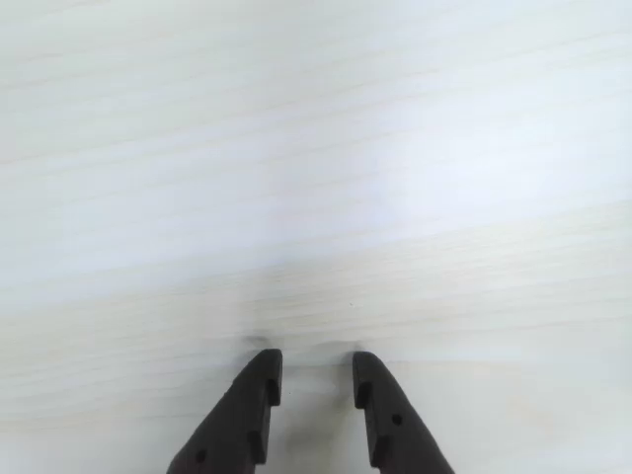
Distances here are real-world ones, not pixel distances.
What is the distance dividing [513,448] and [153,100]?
0.578ft

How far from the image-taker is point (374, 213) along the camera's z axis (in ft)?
0.390

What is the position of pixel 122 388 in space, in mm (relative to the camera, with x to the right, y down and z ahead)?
(-61, 48, 127)

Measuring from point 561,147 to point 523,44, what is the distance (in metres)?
0.037

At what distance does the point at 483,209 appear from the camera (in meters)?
0.117

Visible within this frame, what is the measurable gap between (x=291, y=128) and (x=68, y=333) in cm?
11.1

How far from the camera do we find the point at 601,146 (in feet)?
0.371

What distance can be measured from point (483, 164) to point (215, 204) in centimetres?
9.3

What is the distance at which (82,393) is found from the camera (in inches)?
5.04

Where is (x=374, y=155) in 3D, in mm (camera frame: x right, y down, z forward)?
(30, -36, 119)

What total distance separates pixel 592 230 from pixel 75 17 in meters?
0.198

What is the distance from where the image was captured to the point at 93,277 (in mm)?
127

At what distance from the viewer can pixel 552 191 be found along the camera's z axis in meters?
0.115

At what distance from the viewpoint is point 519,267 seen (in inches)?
4.59

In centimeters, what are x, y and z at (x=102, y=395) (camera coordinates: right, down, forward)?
(-6.9, 5.0, 12.8)

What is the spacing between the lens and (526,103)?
115mm

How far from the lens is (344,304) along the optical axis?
12.1cm

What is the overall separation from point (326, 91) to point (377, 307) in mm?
77
